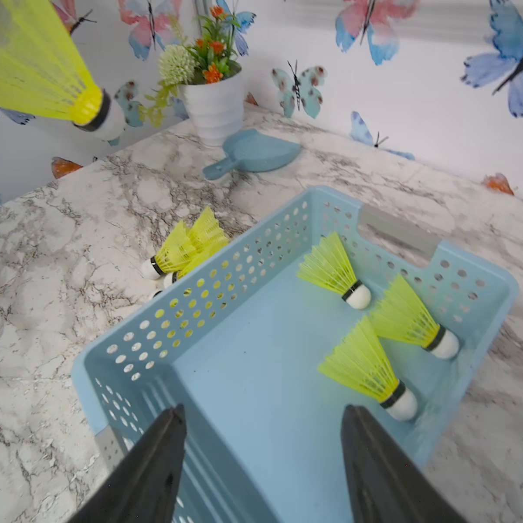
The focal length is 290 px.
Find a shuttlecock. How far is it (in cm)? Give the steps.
Location: (356, 364)
Edges: (341, 342), (416, 412)
Size in the image = sqrt((416 - 341)^2 + (412 - 342)^2) = 103 px
Real size: about 7.8 cm
Distance from the camera = focal length * real size / size in the image = 290 * 7.8 / 103 = 22.0 cm
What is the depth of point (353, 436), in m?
0.089
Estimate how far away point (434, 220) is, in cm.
40.1
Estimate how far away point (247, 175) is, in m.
0.522
